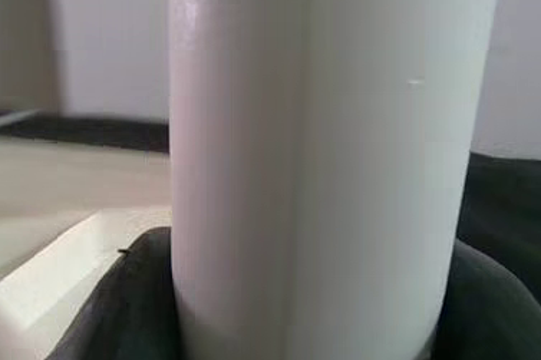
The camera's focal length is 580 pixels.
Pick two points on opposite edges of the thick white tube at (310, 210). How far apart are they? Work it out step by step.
Actual size ≈ 3.2 cm
Endpoints: (174, 210), (457, 210)
Size in the image = 457 - 174 = 283 px
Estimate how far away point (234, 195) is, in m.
0.061
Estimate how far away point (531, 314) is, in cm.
6.4
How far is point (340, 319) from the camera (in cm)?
6.1
